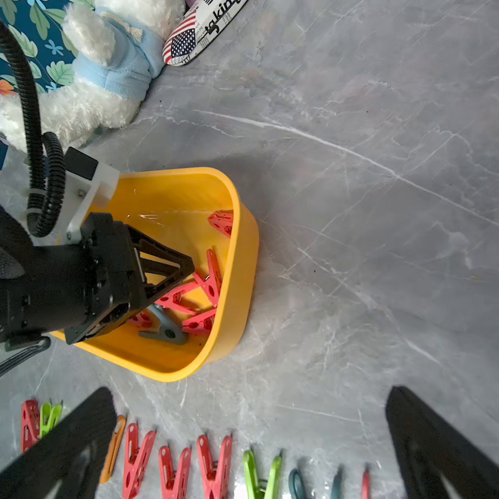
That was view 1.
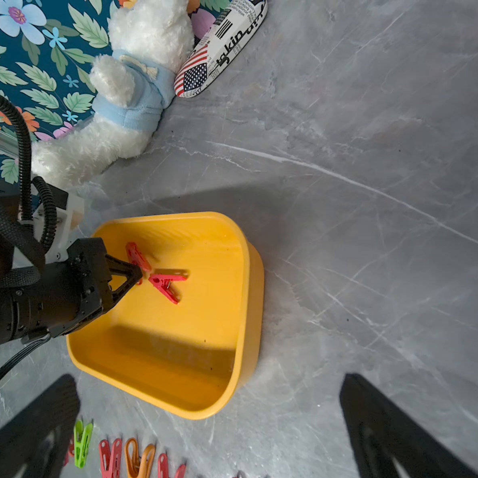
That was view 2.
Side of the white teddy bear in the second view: left.
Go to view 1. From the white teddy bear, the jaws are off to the right as seen in the photo.
